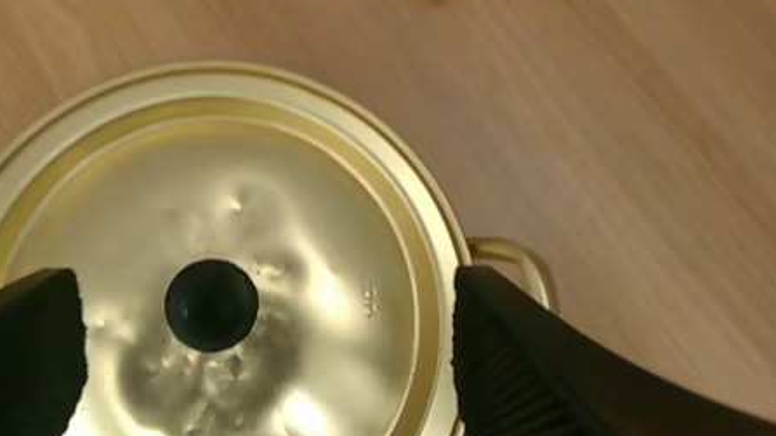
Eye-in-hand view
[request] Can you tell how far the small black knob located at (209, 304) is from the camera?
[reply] Its depth is about 186mm.
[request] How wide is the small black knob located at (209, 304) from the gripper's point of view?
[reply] 26mm
